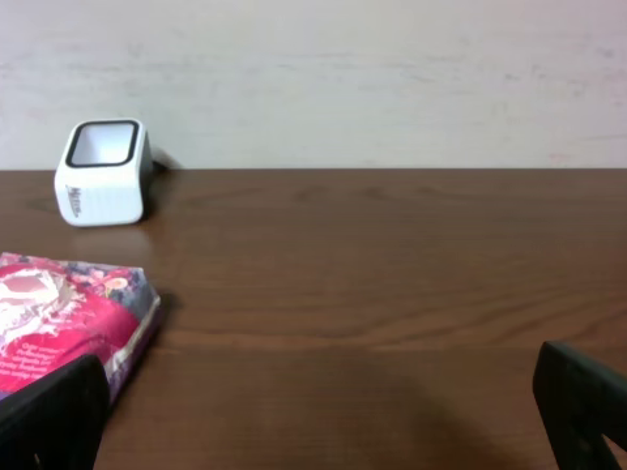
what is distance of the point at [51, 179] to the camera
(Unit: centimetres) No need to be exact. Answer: 58 centimetres
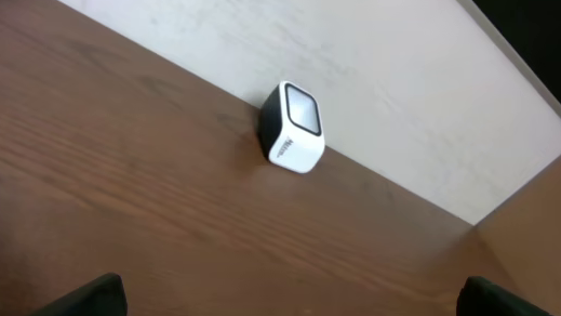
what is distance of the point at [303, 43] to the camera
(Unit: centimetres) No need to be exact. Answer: 60 centimetres
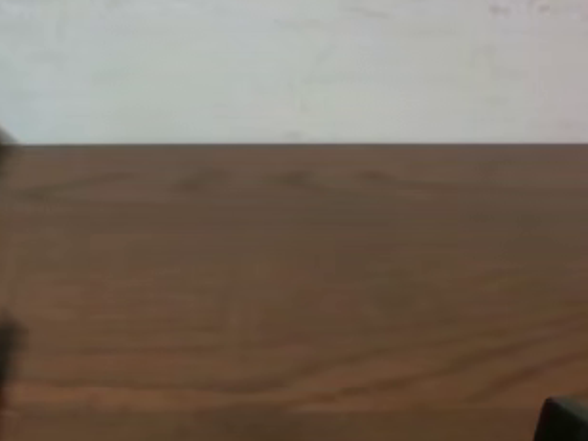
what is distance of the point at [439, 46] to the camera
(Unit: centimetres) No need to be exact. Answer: 60 centimetres
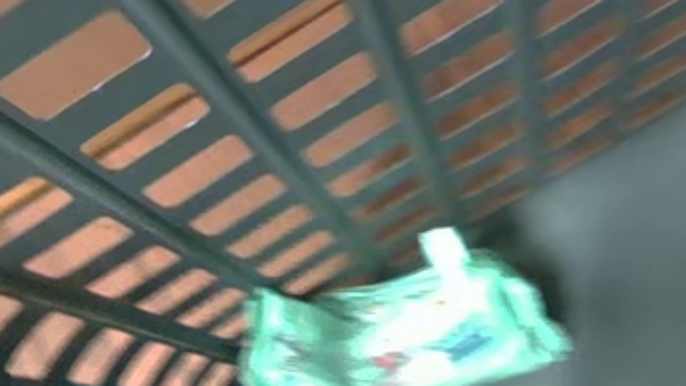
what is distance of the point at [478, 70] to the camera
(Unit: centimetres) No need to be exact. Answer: 18 centimetres
